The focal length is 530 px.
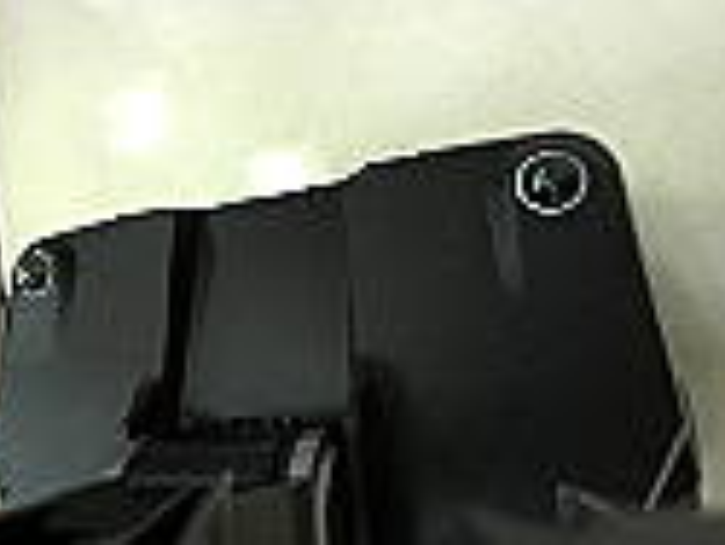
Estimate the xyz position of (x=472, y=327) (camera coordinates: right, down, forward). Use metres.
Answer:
(0.088, 0.045, 0.431)

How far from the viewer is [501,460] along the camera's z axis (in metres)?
0.396

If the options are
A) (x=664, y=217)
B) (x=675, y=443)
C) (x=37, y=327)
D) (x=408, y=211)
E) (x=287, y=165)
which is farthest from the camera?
(x=287, y=165)

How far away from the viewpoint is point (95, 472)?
1.562 feet

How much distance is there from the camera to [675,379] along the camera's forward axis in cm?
38.8

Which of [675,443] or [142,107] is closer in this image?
[675,443]

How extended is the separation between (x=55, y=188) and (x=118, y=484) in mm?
782

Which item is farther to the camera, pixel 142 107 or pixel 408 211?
pixel 142 107

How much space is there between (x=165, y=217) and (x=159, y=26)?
60.5 centimetres

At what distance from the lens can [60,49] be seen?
1018 millimetres

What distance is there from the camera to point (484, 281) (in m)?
0.439

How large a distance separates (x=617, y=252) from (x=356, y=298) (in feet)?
0.688

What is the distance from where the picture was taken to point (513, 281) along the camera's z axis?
0.434 metres

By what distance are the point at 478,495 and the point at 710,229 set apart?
49.9cm

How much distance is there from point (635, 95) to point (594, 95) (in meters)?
0.049

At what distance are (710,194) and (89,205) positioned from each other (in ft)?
3.136

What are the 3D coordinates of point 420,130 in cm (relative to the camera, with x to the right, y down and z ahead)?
(8.6, -21.5, 79.8)

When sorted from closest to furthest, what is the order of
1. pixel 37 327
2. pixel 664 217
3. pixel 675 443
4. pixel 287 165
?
pixel 675 443, pixel 37 327, pixel 664 217, pixel 287 165

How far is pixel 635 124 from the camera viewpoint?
727 millimetres

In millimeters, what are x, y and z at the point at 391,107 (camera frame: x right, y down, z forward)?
(44, -257, 817)

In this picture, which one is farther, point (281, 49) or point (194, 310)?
point (281, 49)

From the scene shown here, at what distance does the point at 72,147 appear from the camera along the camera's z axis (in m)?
0.956

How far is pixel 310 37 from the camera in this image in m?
0.879
